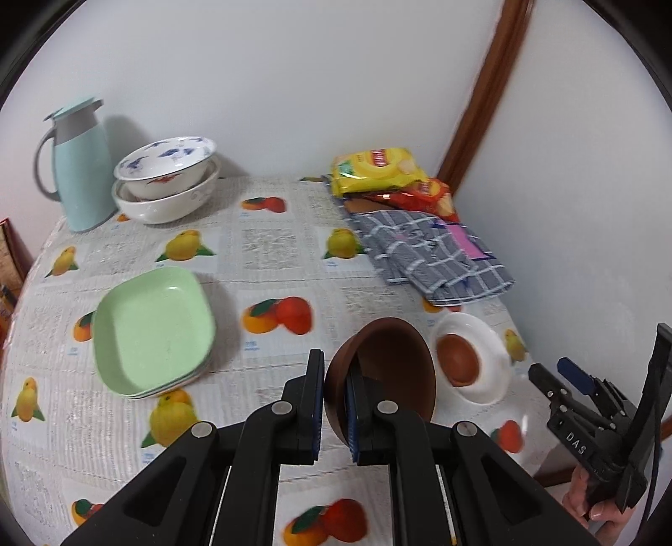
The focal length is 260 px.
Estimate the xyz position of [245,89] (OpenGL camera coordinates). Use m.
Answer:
(-0.163, 0.383, -0.354)

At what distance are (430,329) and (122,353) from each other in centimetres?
39.2

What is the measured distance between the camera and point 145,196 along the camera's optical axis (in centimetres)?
29.4

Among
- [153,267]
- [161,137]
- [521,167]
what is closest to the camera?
[153,267]

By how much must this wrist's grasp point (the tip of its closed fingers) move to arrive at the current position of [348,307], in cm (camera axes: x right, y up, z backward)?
(2.1, 1.6, -20.1)

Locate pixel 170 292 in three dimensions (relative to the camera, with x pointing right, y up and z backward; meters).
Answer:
(-0.190, 0.001, -0.263)

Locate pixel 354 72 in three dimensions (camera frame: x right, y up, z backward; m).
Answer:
(0.045, 0.445, -0.381)

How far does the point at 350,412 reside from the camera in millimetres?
77

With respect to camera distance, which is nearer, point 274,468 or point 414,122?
point 274,468

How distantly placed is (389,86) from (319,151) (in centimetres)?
22.5

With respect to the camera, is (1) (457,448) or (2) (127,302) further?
(2) (127,302)

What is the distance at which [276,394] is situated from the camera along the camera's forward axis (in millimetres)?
243

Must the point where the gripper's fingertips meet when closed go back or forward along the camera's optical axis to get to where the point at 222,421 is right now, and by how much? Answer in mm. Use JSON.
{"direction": "forward", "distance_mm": 82}

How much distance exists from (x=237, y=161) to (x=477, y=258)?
52.2cm

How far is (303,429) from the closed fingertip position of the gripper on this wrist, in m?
0.06

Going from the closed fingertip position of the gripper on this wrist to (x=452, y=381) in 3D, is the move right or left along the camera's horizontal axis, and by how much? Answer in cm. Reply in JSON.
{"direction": "right", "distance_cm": 13.9}

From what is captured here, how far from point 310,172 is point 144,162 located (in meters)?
0.37

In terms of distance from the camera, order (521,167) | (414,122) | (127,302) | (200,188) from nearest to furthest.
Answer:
(127,302) < (200,188) < (521,167) < (414,122)

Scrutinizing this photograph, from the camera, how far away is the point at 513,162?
0.44m

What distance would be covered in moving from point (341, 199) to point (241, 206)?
0.625ft

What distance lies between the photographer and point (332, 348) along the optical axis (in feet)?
0.96

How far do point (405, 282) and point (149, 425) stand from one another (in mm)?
378

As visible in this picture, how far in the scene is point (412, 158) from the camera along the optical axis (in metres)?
0.44

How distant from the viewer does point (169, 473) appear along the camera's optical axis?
44 millimetres

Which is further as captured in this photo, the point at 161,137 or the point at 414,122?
the point at 414,122

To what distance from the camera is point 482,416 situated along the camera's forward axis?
27.0 centimetres

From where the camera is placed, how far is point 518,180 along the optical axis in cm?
44.3
